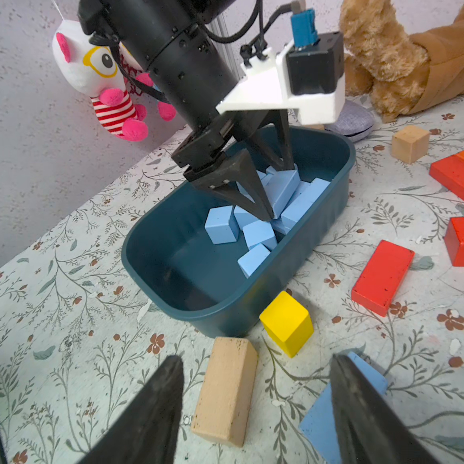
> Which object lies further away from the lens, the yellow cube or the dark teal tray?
the dark teal tray
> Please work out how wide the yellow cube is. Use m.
~0.040 m
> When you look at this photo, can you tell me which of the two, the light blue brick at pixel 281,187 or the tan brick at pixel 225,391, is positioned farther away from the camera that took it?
the light blue brick
